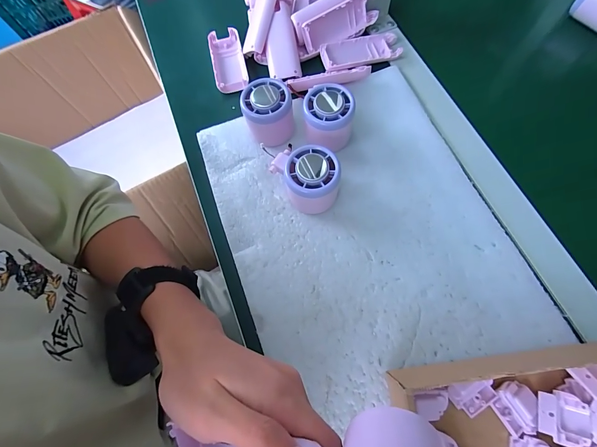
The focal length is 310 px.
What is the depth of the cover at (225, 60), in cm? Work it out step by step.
Edge pixels: (228, 27), (240, 90)
Actual size ≈ 8.9 cm
Size in the image = √((240 - 228)² + (90 - 27)²) = 64 px
Distance from the camera = focal length × actual size / size in the image = 310 × 8.9 / 64 = 43.1 cm
